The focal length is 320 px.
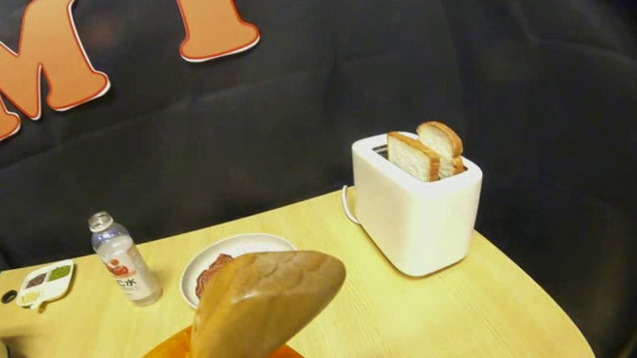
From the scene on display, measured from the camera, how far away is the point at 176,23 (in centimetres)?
47.5

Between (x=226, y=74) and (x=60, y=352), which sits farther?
(x=226, y=74)

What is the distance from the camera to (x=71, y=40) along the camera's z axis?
0.406m

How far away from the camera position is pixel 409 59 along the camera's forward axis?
64.3cm

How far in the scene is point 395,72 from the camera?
2.124 ft

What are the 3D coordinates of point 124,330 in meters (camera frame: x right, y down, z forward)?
(-0.275, 0.270, 0.357)

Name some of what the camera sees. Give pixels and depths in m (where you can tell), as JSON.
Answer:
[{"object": "pale wood counter", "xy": [465, 354]}, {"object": "light-brown wooden spoon", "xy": [263, 306], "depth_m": 0.070}, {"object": "white toaster", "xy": [416, 209], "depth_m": 0.354}]

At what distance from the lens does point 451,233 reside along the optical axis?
37.1cm

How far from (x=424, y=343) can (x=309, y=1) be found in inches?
25.87

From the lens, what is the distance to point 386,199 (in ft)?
1.366

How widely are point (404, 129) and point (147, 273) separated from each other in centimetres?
63.0

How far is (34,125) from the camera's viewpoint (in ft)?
1.455

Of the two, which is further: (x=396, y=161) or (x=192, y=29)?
(x=192, y=29)

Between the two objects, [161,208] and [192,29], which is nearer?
[192,29]

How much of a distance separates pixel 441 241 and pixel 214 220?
1.638 feet

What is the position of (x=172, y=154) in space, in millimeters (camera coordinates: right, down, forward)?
(-291, -59, 581)

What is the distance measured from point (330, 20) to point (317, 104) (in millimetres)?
201

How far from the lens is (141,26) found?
0.453 m
